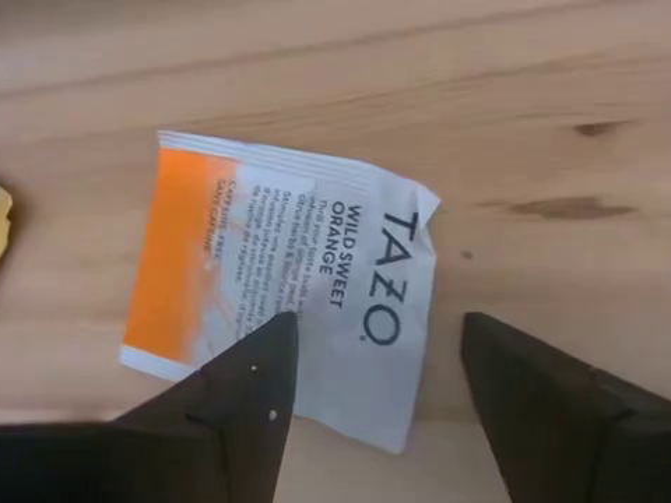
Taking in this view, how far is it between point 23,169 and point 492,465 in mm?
154

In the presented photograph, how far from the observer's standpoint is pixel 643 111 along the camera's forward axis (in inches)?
3.94

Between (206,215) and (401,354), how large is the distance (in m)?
0.063

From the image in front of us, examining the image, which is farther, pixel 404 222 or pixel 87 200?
pixel 87 200

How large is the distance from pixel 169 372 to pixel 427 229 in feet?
0.257

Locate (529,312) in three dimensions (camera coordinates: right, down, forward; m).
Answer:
(0.045, 0.014, 0.104)

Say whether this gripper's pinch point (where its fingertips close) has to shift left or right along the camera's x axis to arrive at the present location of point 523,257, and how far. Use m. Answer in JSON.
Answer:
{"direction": "right", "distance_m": 0.031}

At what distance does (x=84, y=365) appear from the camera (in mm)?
129

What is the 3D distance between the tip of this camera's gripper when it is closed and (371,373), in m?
0.012

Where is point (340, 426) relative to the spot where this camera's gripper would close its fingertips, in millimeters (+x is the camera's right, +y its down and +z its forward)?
(-12, 24, 4)

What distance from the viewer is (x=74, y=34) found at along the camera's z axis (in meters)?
0.135

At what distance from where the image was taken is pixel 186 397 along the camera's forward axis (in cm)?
6.5

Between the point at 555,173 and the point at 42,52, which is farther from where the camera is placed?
the point at 42,52

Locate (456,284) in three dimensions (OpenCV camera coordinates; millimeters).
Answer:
(29, 8, 108)

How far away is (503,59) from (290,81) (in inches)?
2.11

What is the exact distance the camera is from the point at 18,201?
137mm

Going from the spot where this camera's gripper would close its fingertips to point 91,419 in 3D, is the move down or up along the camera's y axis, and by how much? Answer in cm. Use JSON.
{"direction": "down", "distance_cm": 2.9}

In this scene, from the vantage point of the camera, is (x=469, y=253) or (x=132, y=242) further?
(x=132, y=242)

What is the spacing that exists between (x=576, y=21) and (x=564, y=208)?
44 millimetres

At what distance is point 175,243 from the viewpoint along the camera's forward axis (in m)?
0.125

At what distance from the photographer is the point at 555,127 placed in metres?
0.104

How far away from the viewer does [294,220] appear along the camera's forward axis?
0.385 ft

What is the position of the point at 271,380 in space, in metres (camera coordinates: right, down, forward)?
(-0.011, 0.022, 0.077)

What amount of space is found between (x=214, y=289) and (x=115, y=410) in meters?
0.045

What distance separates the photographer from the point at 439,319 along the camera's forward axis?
108mm
